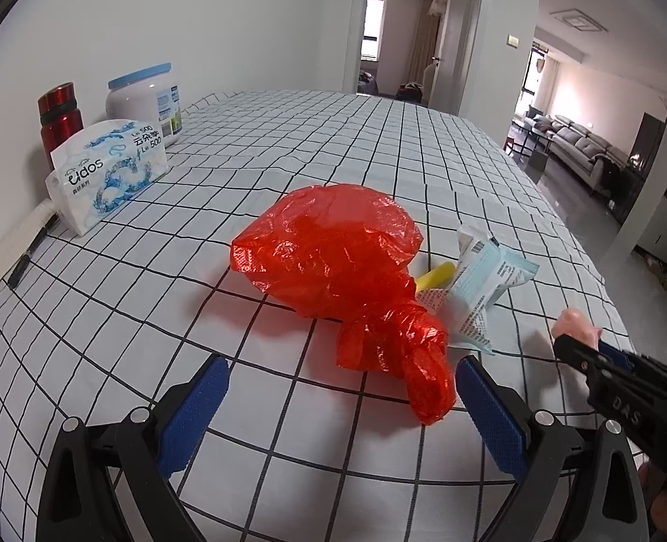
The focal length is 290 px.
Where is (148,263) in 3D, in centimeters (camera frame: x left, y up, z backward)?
(16.1, 0.7, -21.0)

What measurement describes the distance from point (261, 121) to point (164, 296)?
0.459 m

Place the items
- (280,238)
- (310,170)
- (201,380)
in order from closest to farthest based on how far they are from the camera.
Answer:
(201,380), (280,238), (310,170)

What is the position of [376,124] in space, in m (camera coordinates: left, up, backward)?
(-0.088, 0.311, -0.540)

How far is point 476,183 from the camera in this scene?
1.231 ft

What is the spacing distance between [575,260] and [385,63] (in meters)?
5.792

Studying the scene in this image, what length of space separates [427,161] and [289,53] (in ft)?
4.181

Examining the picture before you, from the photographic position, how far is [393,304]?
14.3 cm

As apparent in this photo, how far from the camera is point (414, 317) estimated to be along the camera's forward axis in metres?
0.136

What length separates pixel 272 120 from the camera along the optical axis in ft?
1.697

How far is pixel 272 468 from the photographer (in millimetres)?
116

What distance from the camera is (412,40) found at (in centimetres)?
392.9

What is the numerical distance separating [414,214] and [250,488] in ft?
0.917

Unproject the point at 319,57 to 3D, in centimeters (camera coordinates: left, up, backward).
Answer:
(10.9, 149.6, -157.7)

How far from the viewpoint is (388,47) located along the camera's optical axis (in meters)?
4.166

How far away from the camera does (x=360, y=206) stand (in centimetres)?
15.8

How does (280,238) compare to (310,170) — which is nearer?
(280,238)

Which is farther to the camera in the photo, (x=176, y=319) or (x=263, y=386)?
(x=176, y=319)

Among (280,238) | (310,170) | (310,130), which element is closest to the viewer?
(280,238)

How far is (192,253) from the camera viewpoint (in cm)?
22.2

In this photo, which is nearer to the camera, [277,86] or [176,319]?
[176,319]

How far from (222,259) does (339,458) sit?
0.560 feet

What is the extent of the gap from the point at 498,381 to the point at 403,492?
9.7cm
